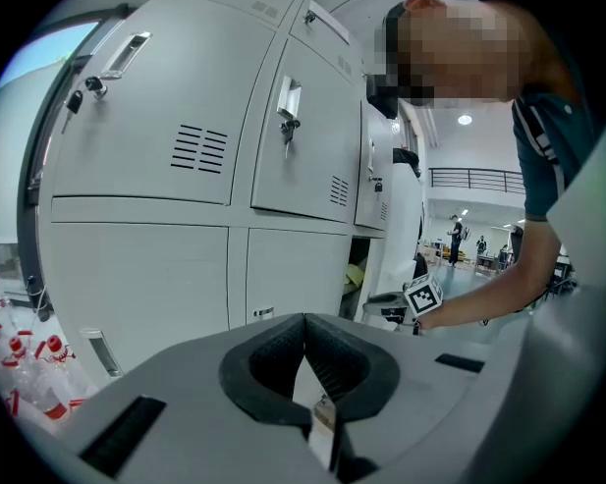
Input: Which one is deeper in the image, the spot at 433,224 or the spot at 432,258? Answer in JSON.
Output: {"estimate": "spot at 433,224"}
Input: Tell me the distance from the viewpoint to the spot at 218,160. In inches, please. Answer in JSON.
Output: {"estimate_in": 6.7}
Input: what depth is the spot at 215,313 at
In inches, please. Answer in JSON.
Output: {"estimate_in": 7.7}
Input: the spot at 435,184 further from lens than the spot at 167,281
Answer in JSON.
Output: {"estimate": true}
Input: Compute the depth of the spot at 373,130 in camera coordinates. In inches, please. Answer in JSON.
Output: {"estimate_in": 16.6}
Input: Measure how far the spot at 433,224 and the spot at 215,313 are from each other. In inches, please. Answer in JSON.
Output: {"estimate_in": 291.0}
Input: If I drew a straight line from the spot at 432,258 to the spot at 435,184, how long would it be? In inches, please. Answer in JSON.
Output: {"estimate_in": 145.4}
